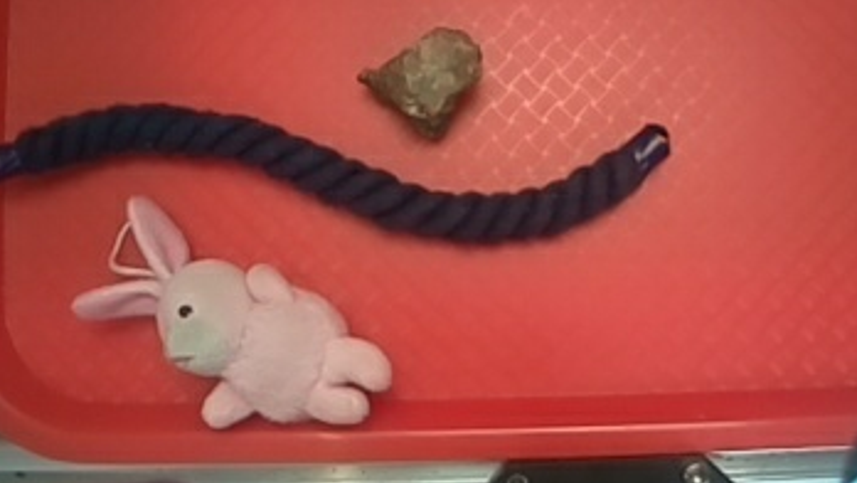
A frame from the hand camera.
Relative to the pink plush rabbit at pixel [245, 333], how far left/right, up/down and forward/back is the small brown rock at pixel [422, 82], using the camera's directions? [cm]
right 5.7 cm; up 8.3 cm; forward 0.7 cm
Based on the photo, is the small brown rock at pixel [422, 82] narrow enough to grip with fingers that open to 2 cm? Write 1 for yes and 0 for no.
0
